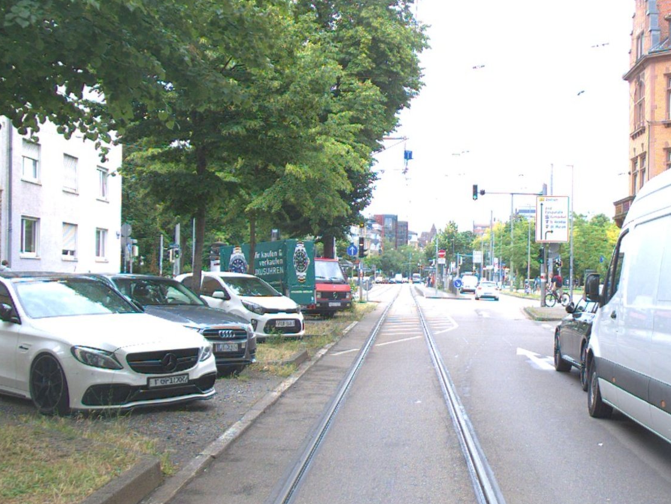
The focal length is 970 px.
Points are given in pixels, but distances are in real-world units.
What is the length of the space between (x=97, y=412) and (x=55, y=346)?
893mm

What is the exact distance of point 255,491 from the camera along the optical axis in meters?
6.98

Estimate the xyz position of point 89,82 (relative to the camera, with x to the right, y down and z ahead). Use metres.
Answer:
(-2.02, -1.33, 8.32)

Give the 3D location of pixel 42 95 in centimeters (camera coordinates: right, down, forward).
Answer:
(-258, -132, 896)

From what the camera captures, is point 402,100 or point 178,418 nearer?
point 178,418

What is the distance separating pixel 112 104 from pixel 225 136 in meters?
7.85

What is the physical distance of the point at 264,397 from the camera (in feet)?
39.6

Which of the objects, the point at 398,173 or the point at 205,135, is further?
the point at 398,173

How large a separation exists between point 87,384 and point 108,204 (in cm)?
4134

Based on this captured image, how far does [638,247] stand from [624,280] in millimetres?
452

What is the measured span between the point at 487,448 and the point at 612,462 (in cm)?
119

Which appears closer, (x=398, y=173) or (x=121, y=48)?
(x=121, y=48)

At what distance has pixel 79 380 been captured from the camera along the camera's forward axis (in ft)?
32.9

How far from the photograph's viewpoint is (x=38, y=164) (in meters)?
41.4

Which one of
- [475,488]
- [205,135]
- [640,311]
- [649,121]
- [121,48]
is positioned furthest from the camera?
[649,121]

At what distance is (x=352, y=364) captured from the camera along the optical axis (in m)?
17.3

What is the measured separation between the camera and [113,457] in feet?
23.5

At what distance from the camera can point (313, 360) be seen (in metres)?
17.2

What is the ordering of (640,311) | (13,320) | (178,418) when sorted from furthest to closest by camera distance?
(13,320) → (178,418) → (640,311)

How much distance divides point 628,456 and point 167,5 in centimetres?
550

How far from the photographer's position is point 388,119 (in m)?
35.3

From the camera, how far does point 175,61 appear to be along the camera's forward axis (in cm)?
879

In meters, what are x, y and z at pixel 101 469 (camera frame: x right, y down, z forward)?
(-1.59, 1.42, 6.82)
